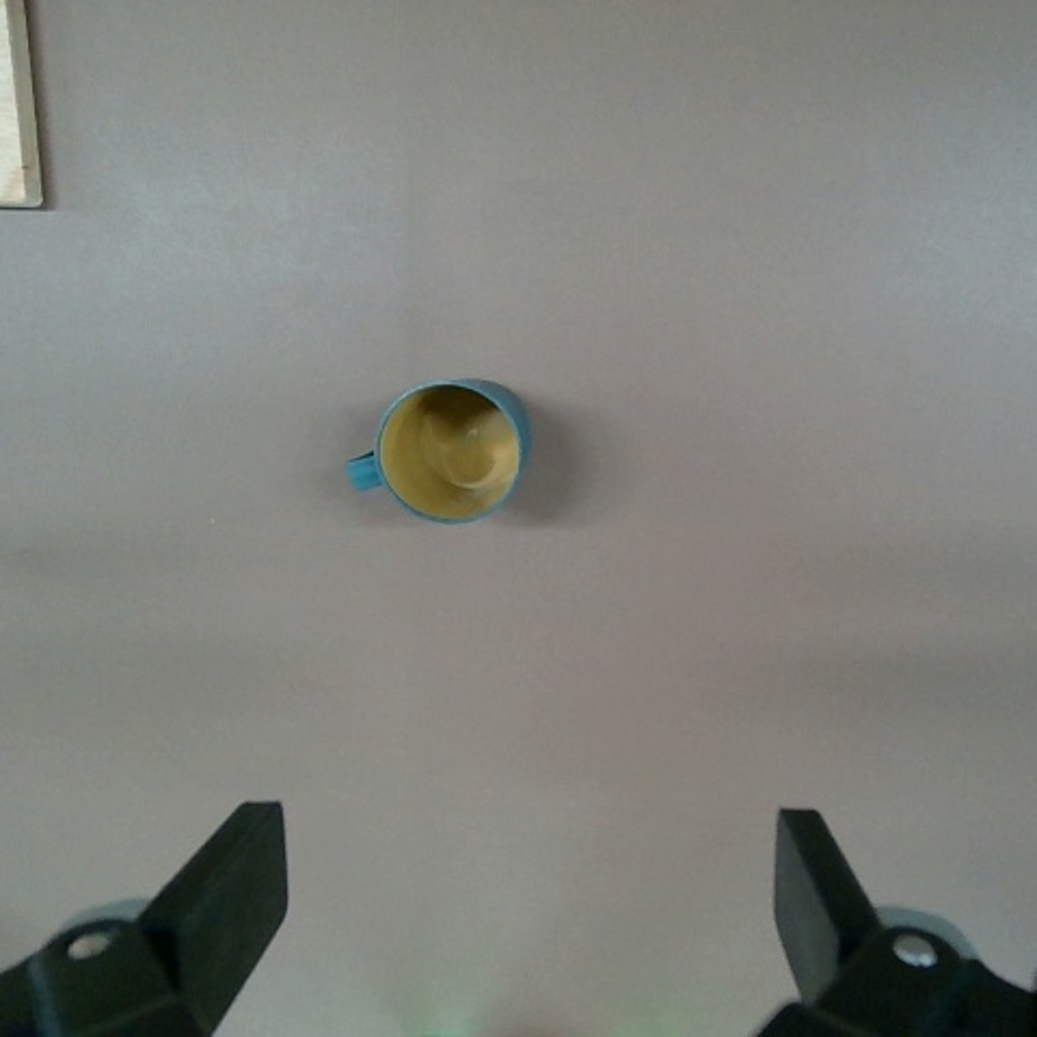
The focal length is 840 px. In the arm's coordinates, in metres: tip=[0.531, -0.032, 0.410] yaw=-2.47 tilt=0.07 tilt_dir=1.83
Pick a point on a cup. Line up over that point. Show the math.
Cup: at (450, 454)
Spot straight below the gripper: (587, 501)
Gap right in the picture ≈ -0.092 m
Gap up in the picture ≈ 0.032 m
Picture right, in the arm's axes = (cos(yaw), sin(yaw)) = (cos(-2.47), sin(-2.47)) = (-0.783, -0.622)
Picture up, in the arm's axes = (-sin(yaw), cos(yaw)) = (0.622, -0.783)
Move = gap right × picture right + gap up × picture up = -0.092 × (-0.783, -0.622) + 0.032 × (0.622, -0.783) = (0.092, 0.032) m
Target = tip + move = (0.531, -0.032) + (0.092, 0.032) = (0.623, 0.000) m
Length of the move = √(0.092² + 0.032²) = 0.097 m
Lined up already (within 0.02 m)? 0.097 ≥ 0.02, so no
